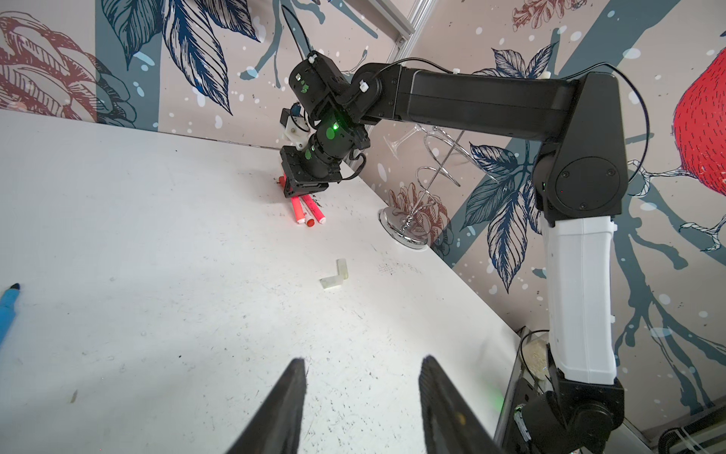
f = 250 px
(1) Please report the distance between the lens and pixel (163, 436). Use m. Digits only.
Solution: 0.201
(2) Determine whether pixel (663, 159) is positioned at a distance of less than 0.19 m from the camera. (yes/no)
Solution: no
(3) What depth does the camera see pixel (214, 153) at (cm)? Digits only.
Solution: 52.7
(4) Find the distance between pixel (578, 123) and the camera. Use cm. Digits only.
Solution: 23.8
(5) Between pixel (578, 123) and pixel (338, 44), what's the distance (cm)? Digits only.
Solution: 61.4
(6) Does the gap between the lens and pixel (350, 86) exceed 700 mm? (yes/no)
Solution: no
